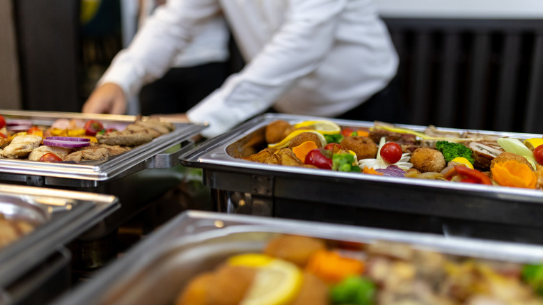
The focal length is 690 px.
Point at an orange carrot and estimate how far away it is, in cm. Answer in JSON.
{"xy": [333, 266], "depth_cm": 60.7}
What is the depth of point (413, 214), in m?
0.742
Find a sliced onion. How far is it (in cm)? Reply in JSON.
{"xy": [65, 143], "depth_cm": 88.5}
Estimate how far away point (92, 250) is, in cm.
77.8
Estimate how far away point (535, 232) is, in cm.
72.0
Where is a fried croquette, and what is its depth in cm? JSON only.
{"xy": [294, 248], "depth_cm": 62.1}
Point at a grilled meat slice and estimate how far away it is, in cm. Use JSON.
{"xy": [47, 150], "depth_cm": 86.4}
